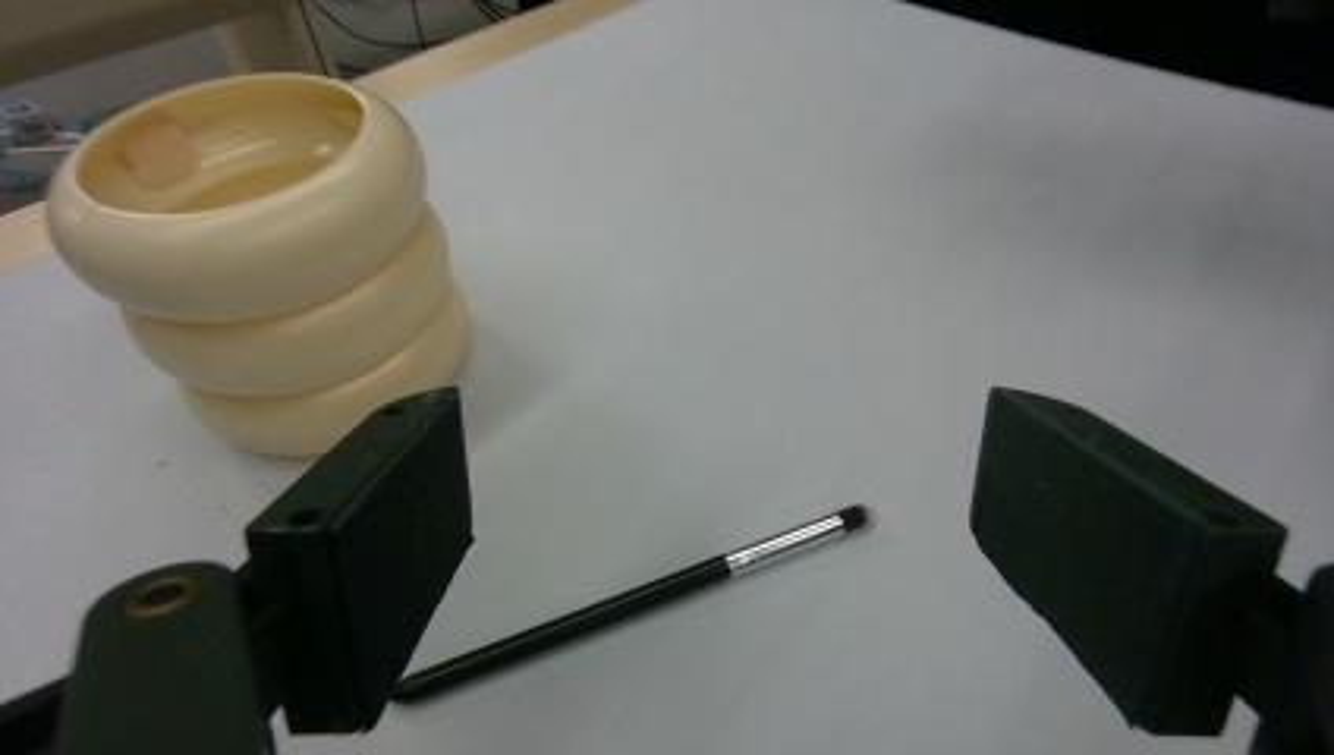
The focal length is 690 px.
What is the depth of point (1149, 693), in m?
0.070
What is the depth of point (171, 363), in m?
0.201
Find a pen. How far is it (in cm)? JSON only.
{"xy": [549, 637], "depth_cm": 19.3}
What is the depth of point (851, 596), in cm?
20.6
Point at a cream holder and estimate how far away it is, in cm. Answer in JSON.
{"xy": [243, 221], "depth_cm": 17.2}
